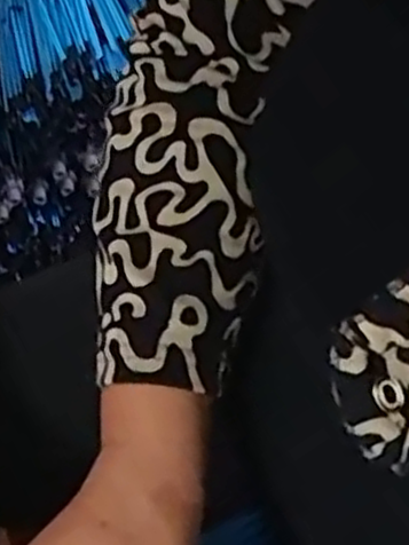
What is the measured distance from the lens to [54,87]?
0.690 m

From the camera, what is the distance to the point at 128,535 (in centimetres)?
29.2

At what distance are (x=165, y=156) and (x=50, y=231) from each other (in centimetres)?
55.9

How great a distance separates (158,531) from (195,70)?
184mm

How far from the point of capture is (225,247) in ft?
1.127

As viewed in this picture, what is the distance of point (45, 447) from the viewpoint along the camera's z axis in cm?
63.3

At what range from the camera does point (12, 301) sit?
0.606 meters

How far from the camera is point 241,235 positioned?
347 mm

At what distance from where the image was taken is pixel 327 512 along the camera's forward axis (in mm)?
414

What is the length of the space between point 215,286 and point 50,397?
0.332 m

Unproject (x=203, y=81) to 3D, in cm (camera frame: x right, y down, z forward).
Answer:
(-0.1, -8.2, 34.5)

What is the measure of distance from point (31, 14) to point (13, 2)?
0.038 m

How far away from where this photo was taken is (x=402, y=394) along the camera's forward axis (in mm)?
243

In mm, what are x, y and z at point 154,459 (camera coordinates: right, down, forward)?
(-19, 69, 306)

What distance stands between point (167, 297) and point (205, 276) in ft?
0.063

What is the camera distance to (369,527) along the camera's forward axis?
1.358ft

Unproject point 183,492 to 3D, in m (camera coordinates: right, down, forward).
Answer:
(-0.008, 0.079, 0.303)

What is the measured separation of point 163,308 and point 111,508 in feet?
0.255
